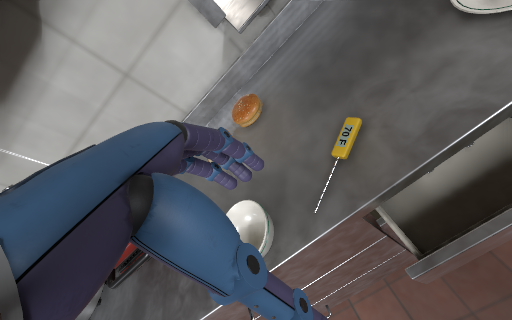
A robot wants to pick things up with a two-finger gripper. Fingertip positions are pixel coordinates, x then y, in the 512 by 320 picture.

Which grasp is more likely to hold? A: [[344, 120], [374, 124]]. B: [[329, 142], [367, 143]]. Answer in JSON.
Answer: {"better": "B", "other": "off_balance"}

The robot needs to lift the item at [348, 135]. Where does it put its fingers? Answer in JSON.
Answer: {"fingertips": [[334, 134], [355, 162]]}

